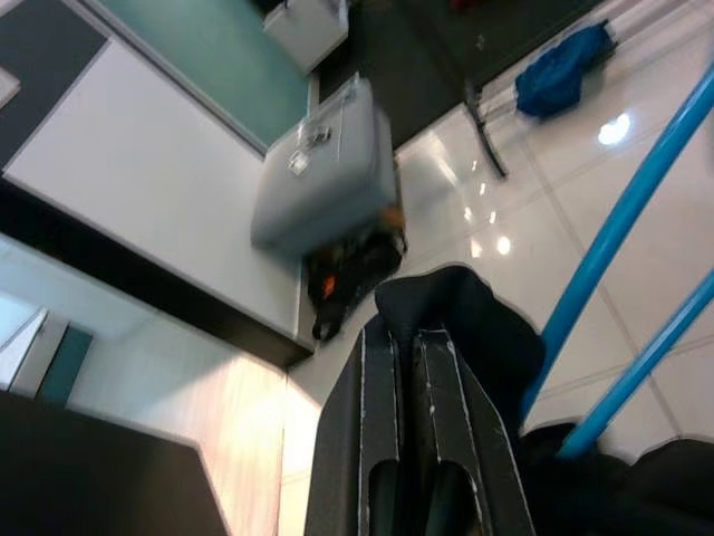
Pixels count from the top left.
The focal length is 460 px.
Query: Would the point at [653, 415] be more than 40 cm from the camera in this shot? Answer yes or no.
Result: Yes.
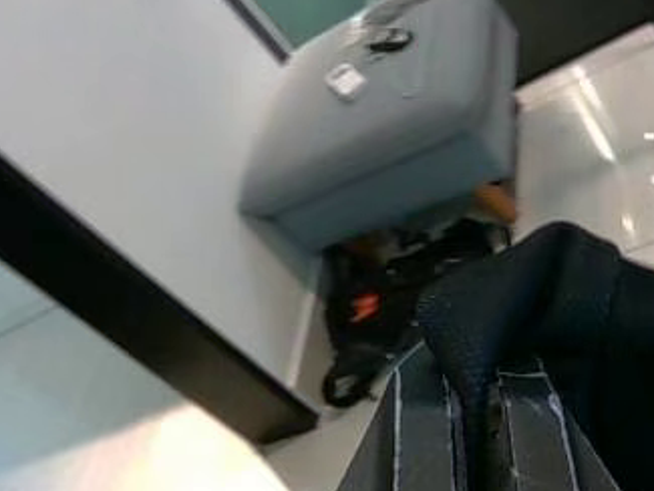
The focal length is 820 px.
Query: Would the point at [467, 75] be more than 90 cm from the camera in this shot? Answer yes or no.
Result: Yes.
